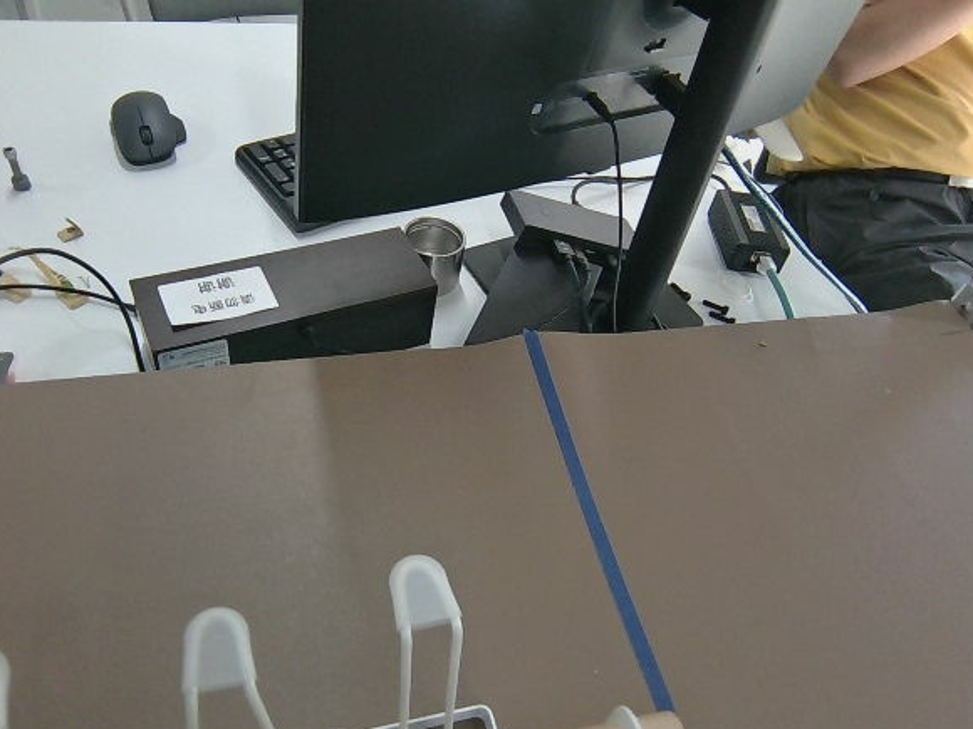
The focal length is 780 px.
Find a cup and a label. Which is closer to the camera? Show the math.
Cup: pixel (438, 242), depth: about 71.3 cm
Label: pixel (230, 294), depth: about 59.6 cm
Compare the depths: 59.6 < 71.3
Closer: label
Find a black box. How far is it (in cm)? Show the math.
Location: (353, 294)
Edges: (146, 338), (434, 281)
Size in the image = sqrt((434 - 146)^2 + (338 - 281)^2) = 294 px
True size: about 22.4 cm
Depth = focal length * true size / size in the image = 780 * 22.4 / 294 = 59.4 cm
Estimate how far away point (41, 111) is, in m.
0.833
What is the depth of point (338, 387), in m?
0.503
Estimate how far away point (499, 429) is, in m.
0.497
